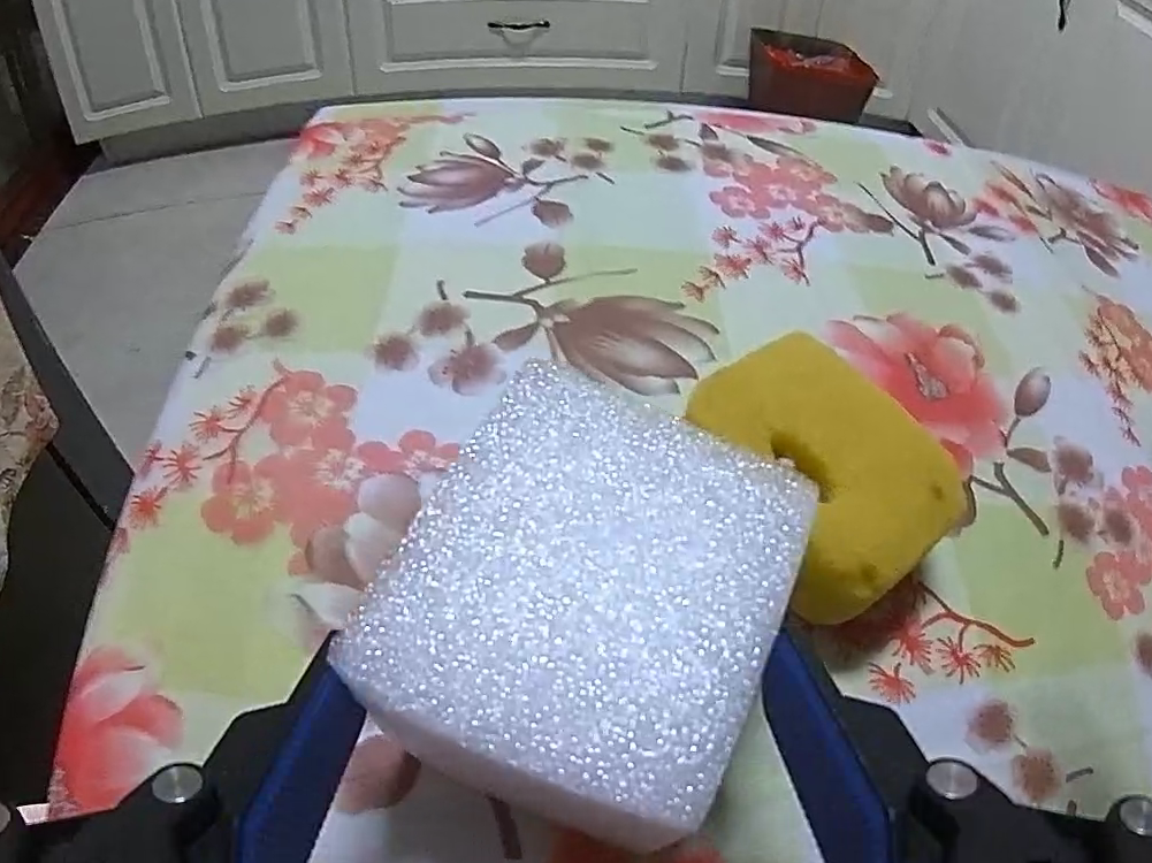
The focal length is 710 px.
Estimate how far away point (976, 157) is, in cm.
32.8
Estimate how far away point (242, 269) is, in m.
0.239
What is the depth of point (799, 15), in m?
1.264
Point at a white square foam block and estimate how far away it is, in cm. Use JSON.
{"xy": [565, 634], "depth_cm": 10.1}
